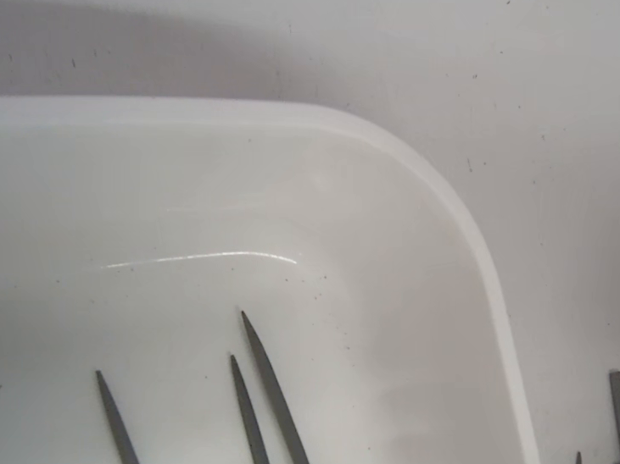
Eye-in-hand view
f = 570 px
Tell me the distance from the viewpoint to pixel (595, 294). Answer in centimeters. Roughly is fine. 27 cm
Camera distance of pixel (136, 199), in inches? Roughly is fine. 7 in
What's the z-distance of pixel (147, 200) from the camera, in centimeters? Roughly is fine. 17 cm
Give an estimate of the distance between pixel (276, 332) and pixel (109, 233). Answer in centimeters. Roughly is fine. 6 cm
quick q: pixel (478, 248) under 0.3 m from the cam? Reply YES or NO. YES
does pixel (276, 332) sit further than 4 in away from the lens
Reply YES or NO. YES
